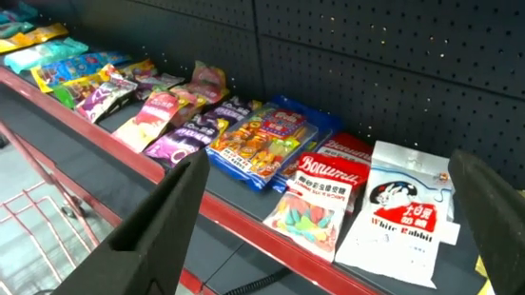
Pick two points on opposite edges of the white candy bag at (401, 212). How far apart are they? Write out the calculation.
Real size ≈ 14.0 cm
Opposite edges: (364, 201), (458, 230)
Size in pixels = √((458 - 364)² + (230 - 201)²) = 98 px
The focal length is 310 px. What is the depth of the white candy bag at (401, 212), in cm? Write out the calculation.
Distance from the camera = focal length · real size / size in pixels = 310 · 14.0 / 98 = 44.3 cm
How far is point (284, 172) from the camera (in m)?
0.572
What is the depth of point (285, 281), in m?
0.858
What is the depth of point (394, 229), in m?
0.456
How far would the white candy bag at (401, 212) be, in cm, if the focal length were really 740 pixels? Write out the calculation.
Distance from the camera = focal length · real size / size in pixels = 740 · 14.0 / 98 = 105.7 cm
